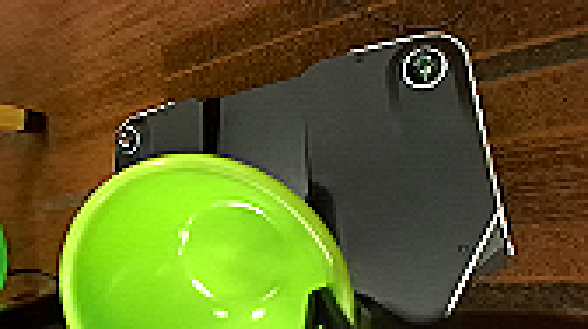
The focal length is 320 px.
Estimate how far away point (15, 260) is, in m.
1.20
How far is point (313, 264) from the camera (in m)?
0.15
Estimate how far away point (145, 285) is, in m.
0.16
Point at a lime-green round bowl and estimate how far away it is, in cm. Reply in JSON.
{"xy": [201, 250], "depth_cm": 16.5}
